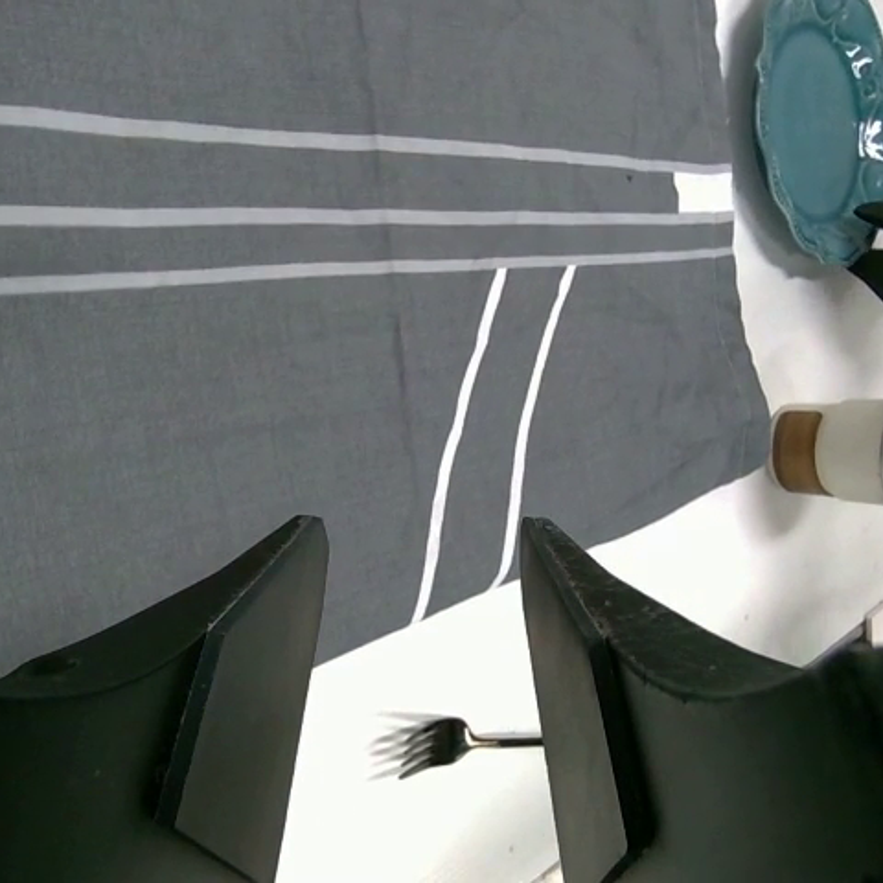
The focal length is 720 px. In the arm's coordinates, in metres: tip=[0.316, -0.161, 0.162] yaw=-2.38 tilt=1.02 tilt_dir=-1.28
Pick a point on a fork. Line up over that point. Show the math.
Fork: pixel (424, 745)
Where the gripper would land: (196, 487)
Gap right in the picture ≈ 0.109 m
Gap up in the picture ≈ -0.131 m
Picture right, in the arm's axes = (cos(yaw), sin(yaw)) = (cos(-2.38), sin(-2.38)) = (-0.724, -0.690)
Picture up, in the arm's axes = (-sin(yaw), cos(yaw)) = (0.690, -0.724)
Move = gap right · picture right + gap up · picture up = 0.109 · (-0.724, -0.690) + (-0.131) · (0.690, -0.724) = (-0.169, 0.020) m
Goal = tip + move = (0.316, -0.161) + (-0.169, 0.020) = (0.147, -0.141) m
Length of the move = √((-0.169)² + 0.020²) = 0.170 m
Lined up before the move (within 0.02 m)? 0.170 ≥ 0.02, so no
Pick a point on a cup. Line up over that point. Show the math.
Cup: pixel (860, 449)
Where the gripper would land: (196, 487)
Gap right in the picture ≈ 0.412 m
Gap up in the picture ≈ 0.006 m
Picture right, in the arm's axes = (cos(yaw), sin(yaw)) = (cos(-2.38), sin(-2.38)) = (-0.724, -0.690)
Picture up, in the arm's axes = (-sin(yaw), cos(yaw)) = (0.690, -0.724)
Move = gap right · picture right + gap up · picture up = 0.412 · (-0.724, -0.690) + 0.006 · (0.690, -0.724) = (-0.294, -0.289) m
Goal = tip + move = (0.316, -0.161) + (-0.294, -0.289) = (0.022, -0.450) m
Length of the move = √((-0.294)² + (-0.289)²) = 0.412 m
Lined up before the move (within 0.02 m)? 0.412 ≥ 0.02, so no
